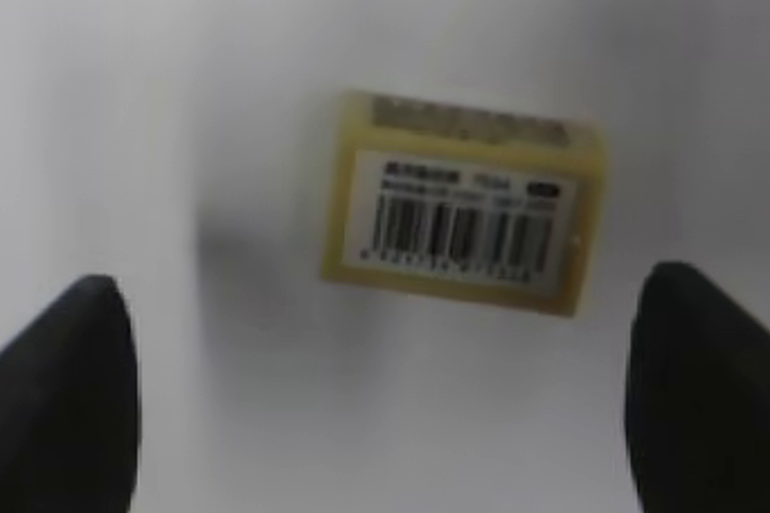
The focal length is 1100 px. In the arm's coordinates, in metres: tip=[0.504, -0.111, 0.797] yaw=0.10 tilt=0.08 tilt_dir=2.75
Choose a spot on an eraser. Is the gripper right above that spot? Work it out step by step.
Eraser: pixel (458, 217)
Where the gripper would land: (393, 305)
Gap right in the image ≈ 0.007 m
Gap up in the image ≈ 0.012 m
Image right, in the arm's axes = (cos(yaw), sin(yaw)) = (cos(0.10), sin(0.10)) = (0.995, 0.100)
Image up, in the arm's axes = (-sin(yaw), cos(yaw)) = (-0.100, 0.995)
Move = gap right × image right + gap up × image up = 0.007 × (0.995, 0.100) + 0.012 × (-0.100, 0.995) = (0.006, 0.013) m
New position = tip + move = (0.504, -0.111) + (0.006, 0.013) = (0.510, -0.098) m
Distance to move = √(0.006² + 0.013²) = 0.014 m
Lined up (within 0.02 m)? 0.014 < 0.02, so yes
